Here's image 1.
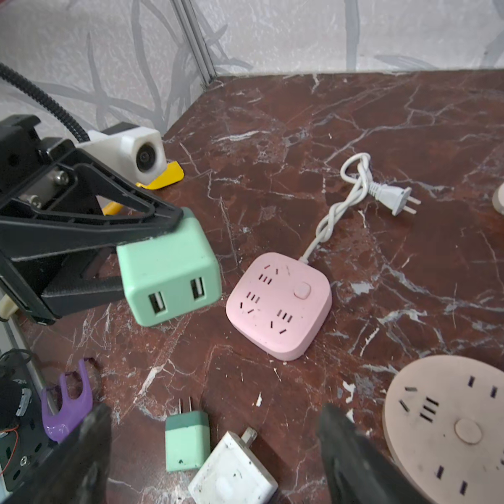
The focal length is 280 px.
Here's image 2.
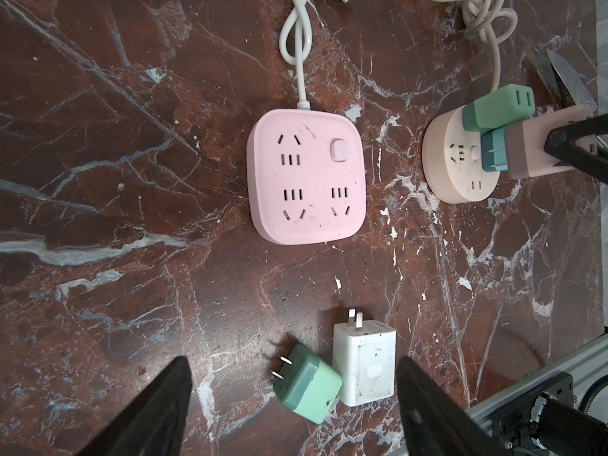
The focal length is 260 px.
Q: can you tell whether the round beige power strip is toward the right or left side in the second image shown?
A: right
